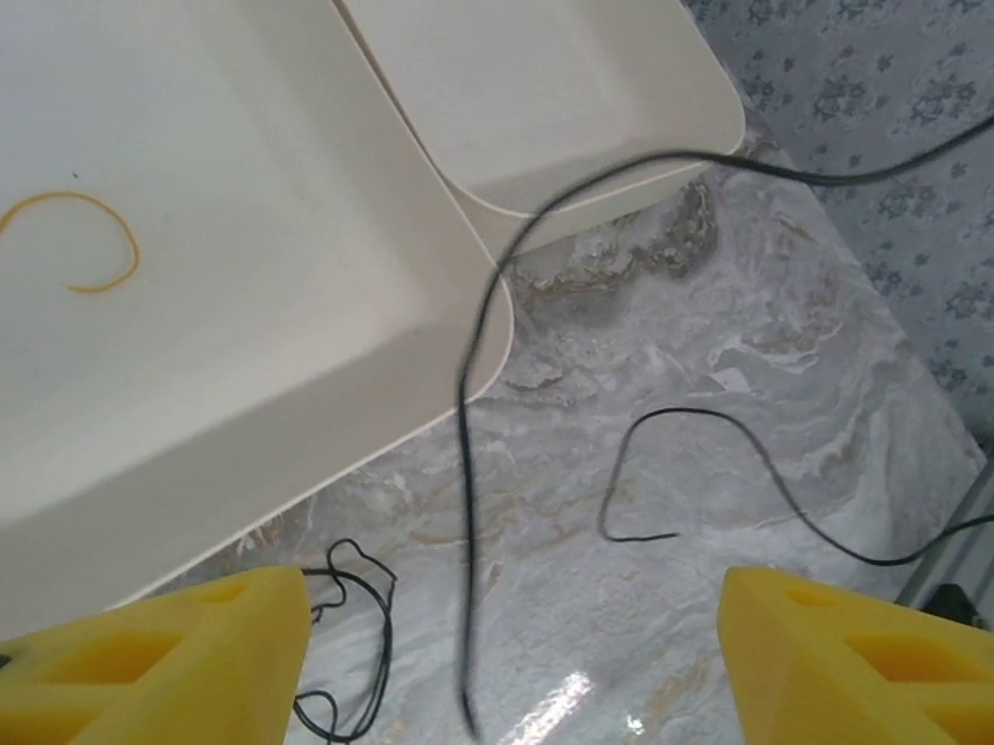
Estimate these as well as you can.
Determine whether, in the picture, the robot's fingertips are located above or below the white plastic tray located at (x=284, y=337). Below.
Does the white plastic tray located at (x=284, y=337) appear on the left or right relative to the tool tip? Left.
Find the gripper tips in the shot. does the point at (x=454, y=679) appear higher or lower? Lower.
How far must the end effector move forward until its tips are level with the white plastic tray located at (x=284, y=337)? 22 cm.
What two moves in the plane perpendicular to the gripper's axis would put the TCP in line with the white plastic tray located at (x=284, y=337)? Left 12 cm and down 5 cm.
